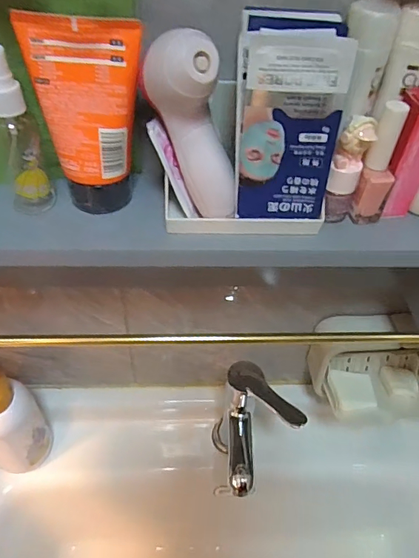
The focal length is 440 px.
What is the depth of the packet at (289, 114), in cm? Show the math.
Opposite edges: (304, 32), (280, 219)
Actual size ≈ 12.6 cm
Apparent size = √((304 - 280)² + (219 - 32)²) = 189 px
Depth = focal length × actual size / apparent size = 440 × 12.6 / 189 = 29.3 cm
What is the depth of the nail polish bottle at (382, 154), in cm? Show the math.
Opposite edges: (399, 100), (363, 223)
Actual size ≈ 9.4 cm
Apparent size = √((399 - 363)² + (223 - 100)²) = 128 px
Depth = focal length × actual size / apparent size = 440 × 9.4 / 128 = 32.3 cm
